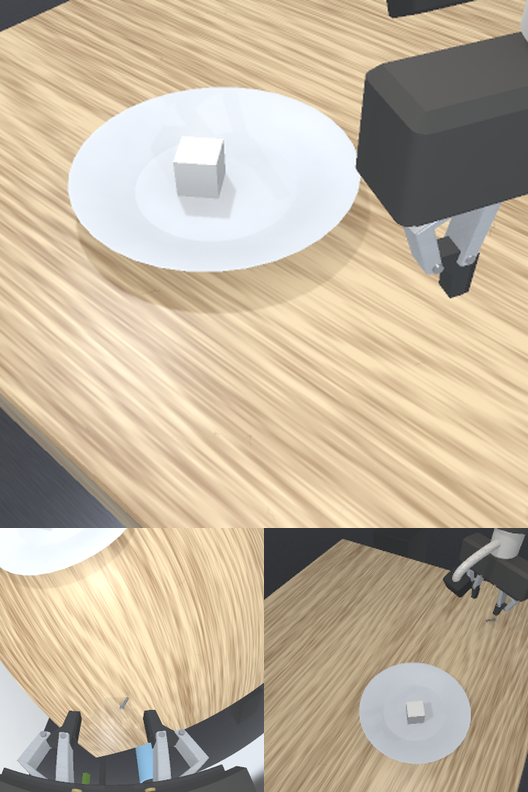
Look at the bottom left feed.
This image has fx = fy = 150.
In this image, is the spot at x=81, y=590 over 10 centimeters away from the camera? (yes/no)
yes
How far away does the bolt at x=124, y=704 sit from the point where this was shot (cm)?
23.0 centimeters
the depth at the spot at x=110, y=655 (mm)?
198 millimeters
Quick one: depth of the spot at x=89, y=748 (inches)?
11.4 inches
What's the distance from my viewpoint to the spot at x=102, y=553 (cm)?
14.1 centimeters
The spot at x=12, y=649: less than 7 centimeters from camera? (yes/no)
no
